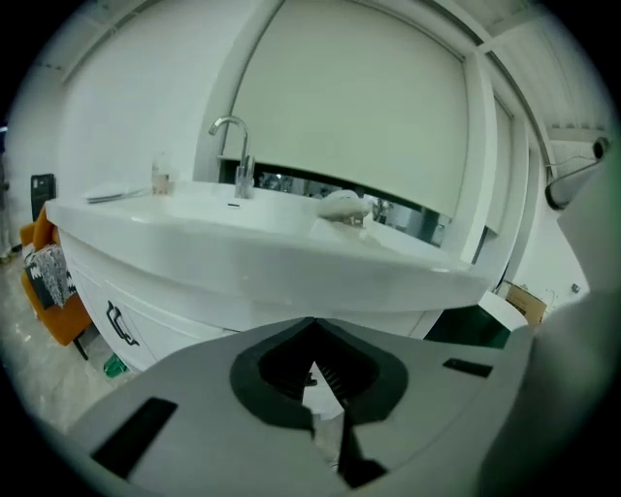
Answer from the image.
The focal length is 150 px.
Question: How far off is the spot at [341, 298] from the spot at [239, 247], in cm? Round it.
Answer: About 8 centimeters, straight-line.

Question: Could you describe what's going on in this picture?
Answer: A wide, rounded view shows a white basin with a chrome tap on a white cabinet, in front of a window with a pale blind mostly lowered. An orange seat with a patterned cloth on it is off to the left, and a cardboard box is on the right. Part of a grey gripper fills the foreground.

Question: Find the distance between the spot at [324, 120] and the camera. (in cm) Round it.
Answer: Roughly 59 centimeters.

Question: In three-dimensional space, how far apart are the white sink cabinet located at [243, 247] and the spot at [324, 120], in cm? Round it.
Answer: Around 80 centimeters.

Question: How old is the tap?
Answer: The photo doesn't show how old the tap is.

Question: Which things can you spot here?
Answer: Sink, tap, white cabinet, window blind, orange seat, patterned cloth, cardboard box, gripper.

